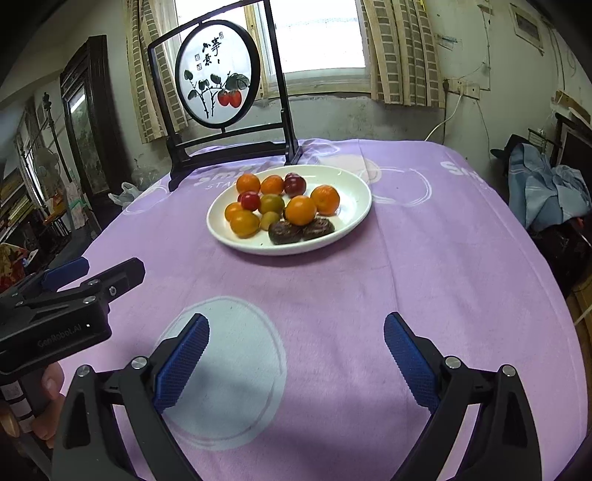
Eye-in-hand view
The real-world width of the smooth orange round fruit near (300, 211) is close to 4 cm.
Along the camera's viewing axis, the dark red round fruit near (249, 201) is 31 cm out.
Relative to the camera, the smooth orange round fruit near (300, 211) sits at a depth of 27 cm.
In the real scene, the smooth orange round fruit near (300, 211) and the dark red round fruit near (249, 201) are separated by 9 cm, point to point.
